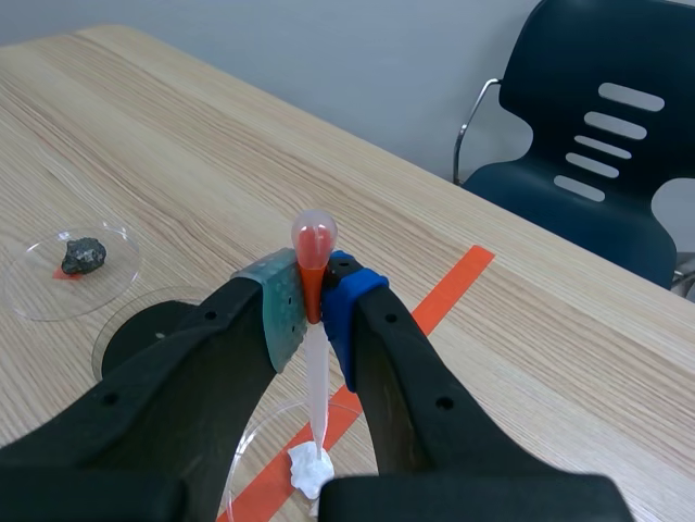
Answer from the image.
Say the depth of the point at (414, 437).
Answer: About 2.4 in
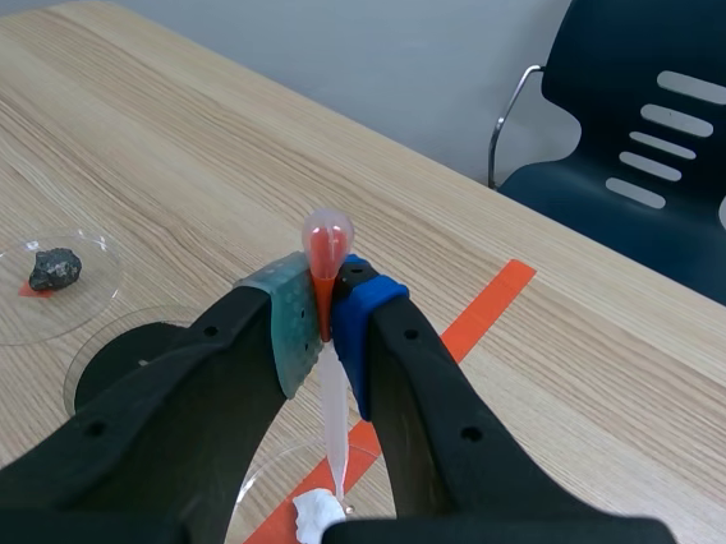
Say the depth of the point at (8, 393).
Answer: About 10.6 in
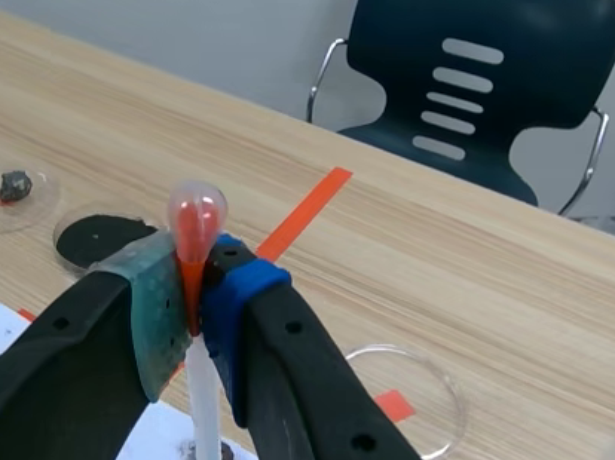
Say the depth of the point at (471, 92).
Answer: About 45.6 in
